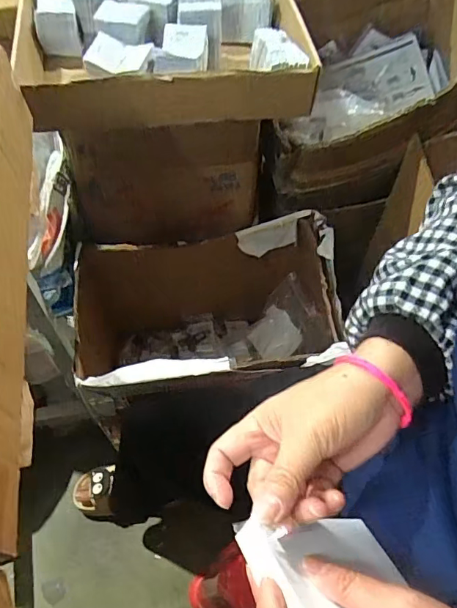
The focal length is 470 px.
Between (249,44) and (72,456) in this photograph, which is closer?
(249,44)

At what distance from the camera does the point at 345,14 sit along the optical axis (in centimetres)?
90.3

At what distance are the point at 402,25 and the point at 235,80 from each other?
490 mm

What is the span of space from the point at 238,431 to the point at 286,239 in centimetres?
66.0

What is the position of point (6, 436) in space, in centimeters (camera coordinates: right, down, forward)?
(-11.6, 7.0, 22.8)

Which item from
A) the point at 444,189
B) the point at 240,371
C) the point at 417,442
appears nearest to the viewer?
the point at 417,442

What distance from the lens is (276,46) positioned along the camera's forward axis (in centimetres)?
66.4

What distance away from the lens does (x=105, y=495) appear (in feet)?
2.84

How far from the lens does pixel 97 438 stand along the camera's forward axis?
103.1 centimetres

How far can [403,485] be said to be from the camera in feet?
1.04

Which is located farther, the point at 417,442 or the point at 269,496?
the point at 417,442

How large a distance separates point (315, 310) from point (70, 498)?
0.64 meters

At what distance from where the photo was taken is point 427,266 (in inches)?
11.70

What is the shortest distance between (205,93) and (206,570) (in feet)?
2.67

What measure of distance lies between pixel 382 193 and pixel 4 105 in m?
0.75

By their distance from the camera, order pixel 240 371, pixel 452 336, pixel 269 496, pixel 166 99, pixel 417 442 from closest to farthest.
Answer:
1. pixel 269 496
2. pixel 452 336
3. pixel 417 442
4. pixel 166 99
5. pixel 240 371

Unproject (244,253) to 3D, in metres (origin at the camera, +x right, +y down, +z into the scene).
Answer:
(0.026, -0.078, 0.887)

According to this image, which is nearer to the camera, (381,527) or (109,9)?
(381,527)

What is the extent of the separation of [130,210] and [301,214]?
0.29 metres

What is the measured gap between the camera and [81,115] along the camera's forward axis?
24.82 inches

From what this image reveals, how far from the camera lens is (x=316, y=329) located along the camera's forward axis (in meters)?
0.89

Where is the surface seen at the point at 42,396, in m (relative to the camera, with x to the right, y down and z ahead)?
(-0.395, 0.204, 0.955)

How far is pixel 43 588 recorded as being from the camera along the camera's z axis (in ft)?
2.69
